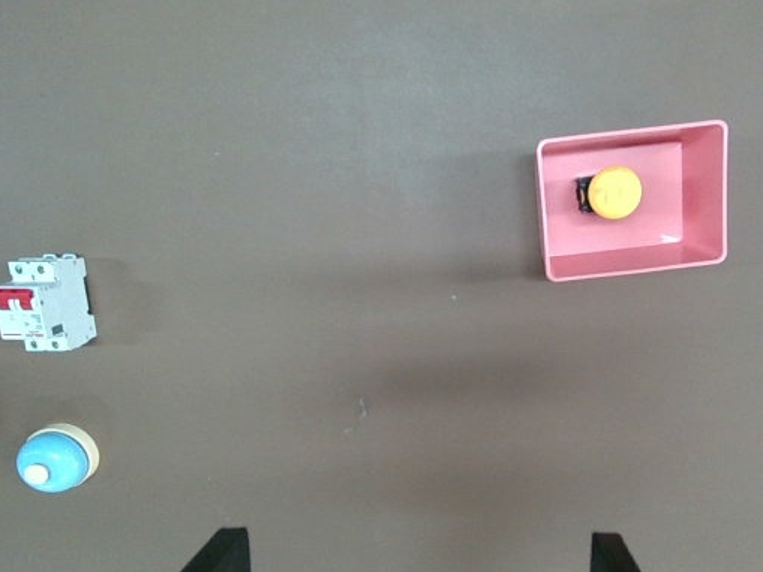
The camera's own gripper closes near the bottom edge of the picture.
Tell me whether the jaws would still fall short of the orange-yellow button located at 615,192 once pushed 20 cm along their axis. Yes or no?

yes

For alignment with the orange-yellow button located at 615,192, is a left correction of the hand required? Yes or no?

no

